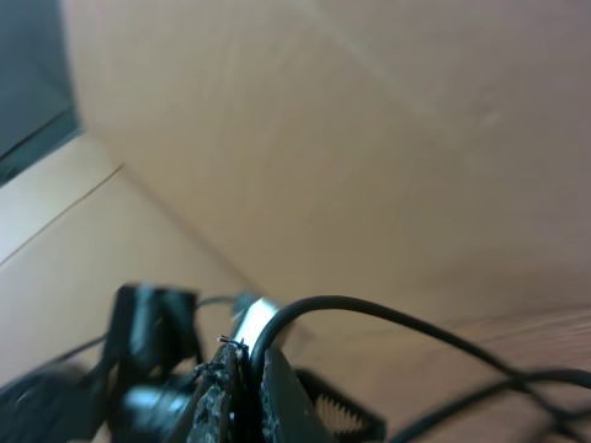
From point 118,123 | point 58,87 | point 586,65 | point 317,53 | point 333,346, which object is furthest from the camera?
point 58,87

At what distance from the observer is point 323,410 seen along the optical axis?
1.069 ft

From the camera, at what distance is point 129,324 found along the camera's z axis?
11.99 inches

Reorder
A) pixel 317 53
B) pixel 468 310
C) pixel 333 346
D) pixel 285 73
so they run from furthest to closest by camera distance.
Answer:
pixel 333 346 > pixel 468 310 > pixel 285 73 > pixel 317 53

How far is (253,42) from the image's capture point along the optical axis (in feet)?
1.432

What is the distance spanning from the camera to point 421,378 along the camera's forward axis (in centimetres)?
56.8

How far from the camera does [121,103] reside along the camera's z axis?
0.752 metres

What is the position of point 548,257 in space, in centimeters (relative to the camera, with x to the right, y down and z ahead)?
(24.9, 3.6, 41.6)

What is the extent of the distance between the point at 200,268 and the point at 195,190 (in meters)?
0.274

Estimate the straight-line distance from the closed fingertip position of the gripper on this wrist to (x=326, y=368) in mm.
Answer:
803

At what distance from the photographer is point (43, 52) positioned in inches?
116.23

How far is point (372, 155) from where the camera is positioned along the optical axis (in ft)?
1.496

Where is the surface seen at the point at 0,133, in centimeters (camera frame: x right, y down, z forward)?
(-234.6, -70.2, 296.0)

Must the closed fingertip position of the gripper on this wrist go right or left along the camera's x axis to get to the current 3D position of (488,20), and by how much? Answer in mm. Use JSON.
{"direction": "right", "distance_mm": 146}

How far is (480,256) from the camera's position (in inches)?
18.43

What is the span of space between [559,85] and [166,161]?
0.685m

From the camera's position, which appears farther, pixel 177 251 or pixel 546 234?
pixel 177 251

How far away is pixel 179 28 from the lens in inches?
19.44

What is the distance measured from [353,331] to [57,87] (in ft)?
11.251

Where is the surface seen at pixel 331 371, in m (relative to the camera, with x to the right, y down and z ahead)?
(0.071, 0.301, 0.814)

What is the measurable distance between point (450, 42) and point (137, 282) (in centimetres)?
85.8

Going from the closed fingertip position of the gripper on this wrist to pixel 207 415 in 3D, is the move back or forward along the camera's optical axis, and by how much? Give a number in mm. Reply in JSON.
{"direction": "back", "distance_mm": 34}

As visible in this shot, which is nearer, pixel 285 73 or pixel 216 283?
pixel 285 73

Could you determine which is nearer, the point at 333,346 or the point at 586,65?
the point at 586,65

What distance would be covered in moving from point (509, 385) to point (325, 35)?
406mm

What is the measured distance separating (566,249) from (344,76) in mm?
267

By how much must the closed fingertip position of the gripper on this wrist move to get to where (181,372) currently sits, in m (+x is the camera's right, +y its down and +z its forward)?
(-0.082, 0.086, 0.217)
